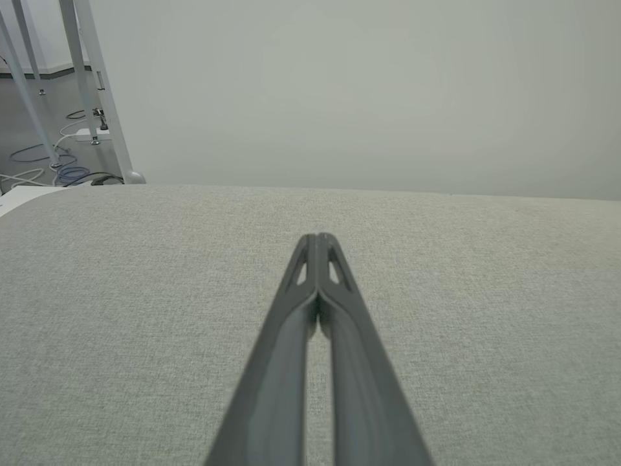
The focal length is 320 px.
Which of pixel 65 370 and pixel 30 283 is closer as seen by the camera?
pixel 65 370

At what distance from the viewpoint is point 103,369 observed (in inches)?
8.74

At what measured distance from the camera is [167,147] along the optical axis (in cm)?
68.2

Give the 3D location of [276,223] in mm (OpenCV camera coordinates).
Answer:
(-39, -12, 372)

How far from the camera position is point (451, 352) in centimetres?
24.6

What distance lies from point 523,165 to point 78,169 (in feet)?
4.998

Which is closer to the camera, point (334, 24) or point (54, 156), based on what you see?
point (334, 24)

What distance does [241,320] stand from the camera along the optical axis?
260mm

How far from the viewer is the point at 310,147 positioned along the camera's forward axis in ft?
2.170

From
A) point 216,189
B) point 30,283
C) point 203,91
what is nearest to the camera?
point 30,283

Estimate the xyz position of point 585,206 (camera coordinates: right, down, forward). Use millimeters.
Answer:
(428, -42, 483)

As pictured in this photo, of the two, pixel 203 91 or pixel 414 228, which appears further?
pixel 203 91

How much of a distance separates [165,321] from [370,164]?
53.7 cm

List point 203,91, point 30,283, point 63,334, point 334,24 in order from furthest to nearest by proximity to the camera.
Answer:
point 203,91
point 334,24
point 30,283
point 63,334

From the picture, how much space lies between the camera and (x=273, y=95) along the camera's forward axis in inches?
23.69

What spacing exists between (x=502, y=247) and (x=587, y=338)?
0.121 meters

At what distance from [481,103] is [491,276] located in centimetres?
42.6

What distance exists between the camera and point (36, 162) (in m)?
1.292

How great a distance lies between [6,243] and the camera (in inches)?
13.21

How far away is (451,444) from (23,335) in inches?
12.64

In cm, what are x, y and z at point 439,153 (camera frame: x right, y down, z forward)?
(27.0, -16.6, 65.7)

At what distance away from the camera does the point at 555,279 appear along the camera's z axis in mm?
317

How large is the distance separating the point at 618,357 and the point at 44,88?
3124 mm
